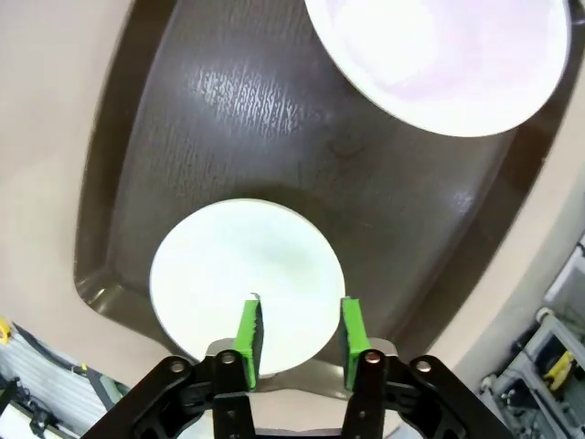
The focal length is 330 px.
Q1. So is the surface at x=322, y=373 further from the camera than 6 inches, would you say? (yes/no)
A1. Yes.

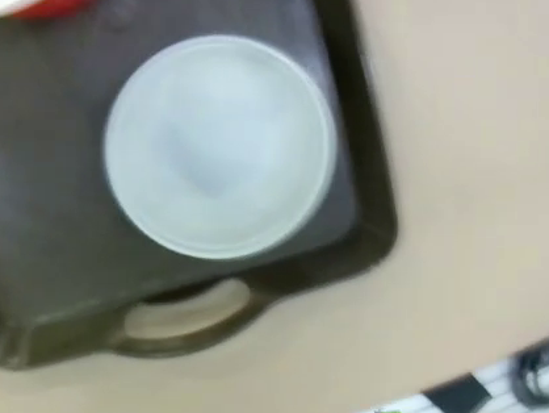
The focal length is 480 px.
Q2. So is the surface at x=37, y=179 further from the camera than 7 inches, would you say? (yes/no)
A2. Yes.

